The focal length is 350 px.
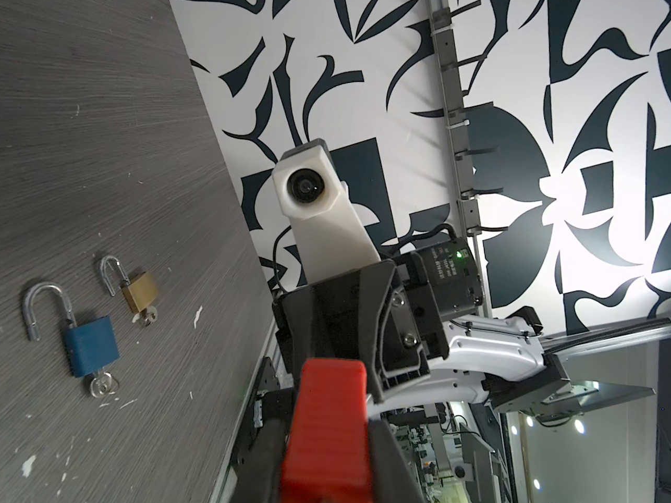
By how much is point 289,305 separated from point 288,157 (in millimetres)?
85

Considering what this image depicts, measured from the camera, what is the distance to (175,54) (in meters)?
0.545

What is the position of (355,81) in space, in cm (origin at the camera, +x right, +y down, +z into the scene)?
(3.7, -30.6, 66.7)

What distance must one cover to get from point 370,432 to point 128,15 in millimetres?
549

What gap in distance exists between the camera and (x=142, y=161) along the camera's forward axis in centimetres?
39.8

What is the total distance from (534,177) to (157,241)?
701mm

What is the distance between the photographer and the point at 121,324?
1.033 ft

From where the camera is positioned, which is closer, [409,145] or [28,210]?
[28,210]

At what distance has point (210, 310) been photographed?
48.1cm

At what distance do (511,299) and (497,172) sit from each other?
0.920 ft

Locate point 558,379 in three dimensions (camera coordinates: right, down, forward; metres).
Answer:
(0.255, 0.137, 0.417)

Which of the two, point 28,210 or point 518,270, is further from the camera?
point 518,270

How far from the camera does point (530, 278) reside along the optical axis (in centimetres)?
80.0

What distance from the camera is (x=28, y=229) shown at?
245 millimetres

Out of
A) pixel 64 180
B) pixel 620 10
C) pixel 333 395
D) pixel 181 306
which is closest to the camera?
pixel 333 395

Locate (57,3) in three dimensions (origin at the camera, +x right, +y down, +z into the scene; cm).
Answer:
(-26.5, -22.0, 31.6)

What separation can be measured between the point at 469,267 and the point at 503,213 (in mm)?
538

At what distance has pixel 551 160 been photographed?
712mm

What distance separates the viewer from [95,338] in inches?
10.51

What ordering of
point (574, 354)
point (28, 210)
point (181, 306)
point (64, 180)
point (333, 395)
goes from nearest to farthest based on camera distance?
point (333, 395)
point (28, 210)
point (64, 180)
point (181, 306)
point (574, 354)

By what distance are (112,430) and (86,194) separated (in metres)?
0.191

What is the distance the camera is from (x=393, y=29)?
25.06 inches

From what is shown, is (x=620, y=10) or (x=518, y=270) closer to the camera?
(x=620, y=10)
